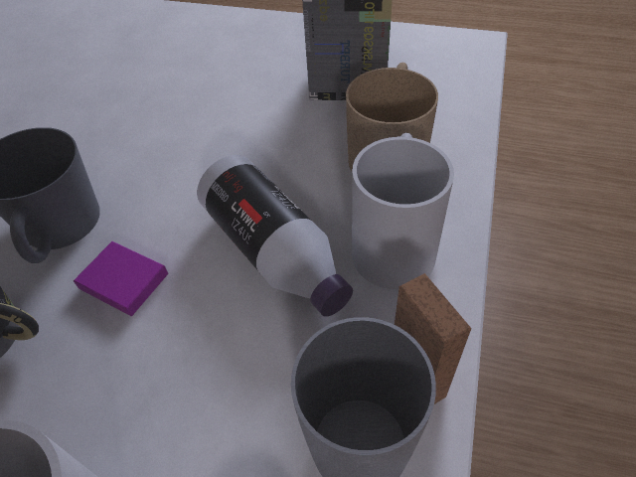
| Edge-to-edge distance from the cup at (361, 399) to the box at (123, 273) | 0.171 meters |
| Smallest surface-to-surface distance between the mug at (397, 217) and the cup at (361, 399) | 0.089 meters |
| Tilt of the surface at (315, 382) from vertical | 3 deg |
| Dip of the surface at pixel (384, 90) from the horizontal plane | 89 deg |
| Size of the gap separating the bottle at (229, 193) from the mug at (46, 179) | 0.097 meters |
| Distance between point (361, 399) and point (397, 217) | 0.129 meters |
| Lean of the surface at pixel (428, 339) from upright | 0 deg |
